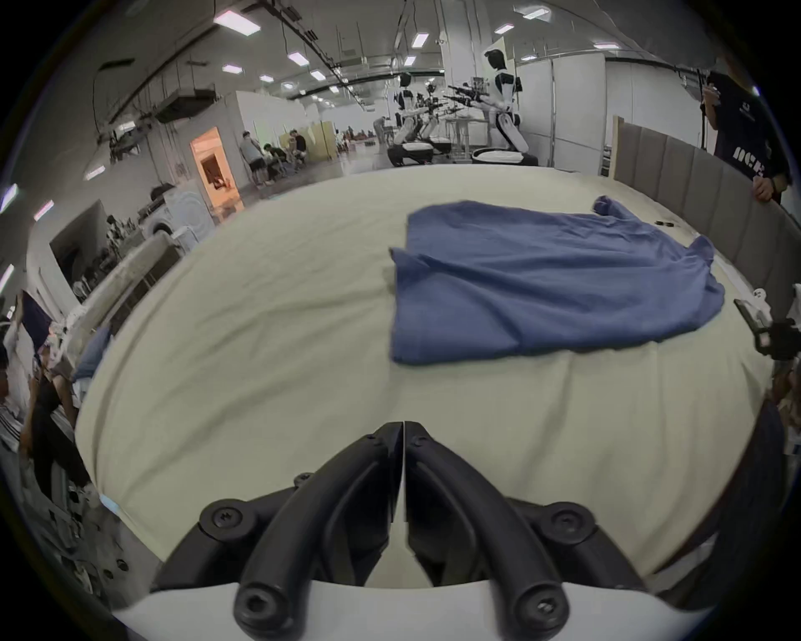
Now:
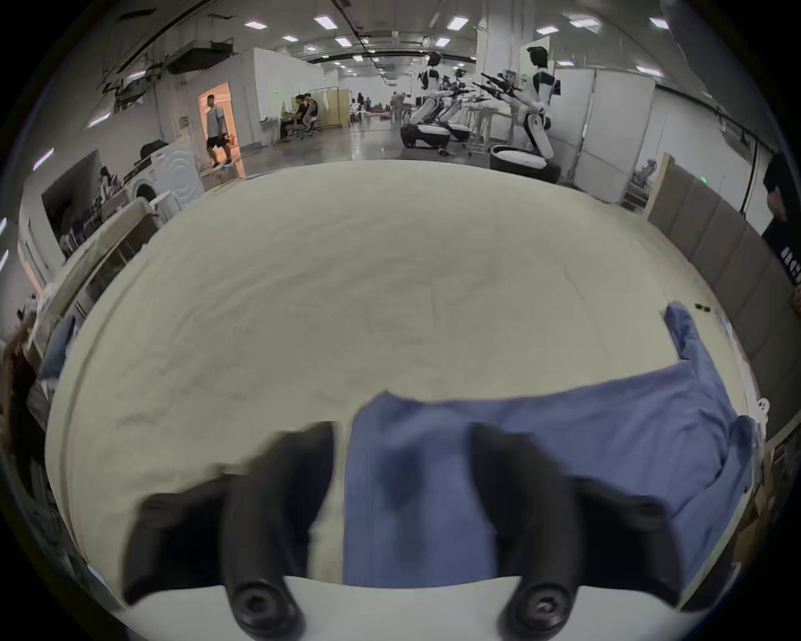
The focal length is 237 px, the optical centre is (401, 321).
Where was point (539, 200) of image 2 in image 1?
[504, 176]
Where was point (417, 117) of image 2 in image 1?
[400, 137]
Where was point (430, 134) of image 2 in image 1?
[415, 151]
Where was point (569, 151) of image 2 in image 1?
[544, 142]
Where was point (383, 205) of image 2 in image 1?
[390, 192]
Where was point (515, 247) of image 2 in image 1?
[481, 198]
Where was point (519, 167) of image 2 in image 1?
[499, 163]
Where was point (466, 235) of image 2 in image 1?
[447, 197]
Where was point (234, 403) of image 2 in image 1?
[318, 273]
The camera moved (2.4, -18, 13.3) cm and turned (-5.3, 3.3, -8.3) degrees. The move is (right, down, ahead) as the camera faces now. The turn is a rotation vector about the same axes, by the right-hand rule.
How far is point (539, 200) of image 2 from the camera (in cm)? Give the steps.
Match in image 1: (504, 176)
Lens distortion: too large to triangulate
Depth by eye ≈ 48.7 cm
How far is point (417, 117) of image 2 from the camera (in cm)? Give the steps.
Match in image 1: (400, 137)
Lens distortion: too large to triangulate
Depth by eye ≈ 257.6 cm
